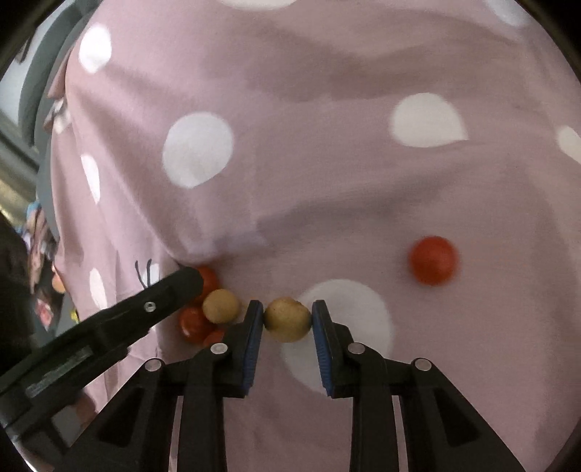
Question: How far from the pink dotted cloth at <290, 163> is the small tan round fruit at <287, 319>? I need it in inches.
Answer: around 4.2 inches

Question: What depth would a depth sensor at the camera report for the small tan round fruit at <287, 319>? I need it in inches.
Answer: around 4.2 inches

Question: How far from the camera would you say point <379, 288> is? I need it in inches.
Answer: around 5.0 inches

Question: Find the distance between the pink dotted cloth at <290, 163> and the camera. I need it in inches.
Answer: around 6.1 inches

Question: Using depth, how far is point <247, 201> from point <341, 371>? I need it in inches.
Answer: around 4.9 inches

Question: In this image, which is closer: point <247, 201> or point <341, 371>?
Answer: point <341, 371>

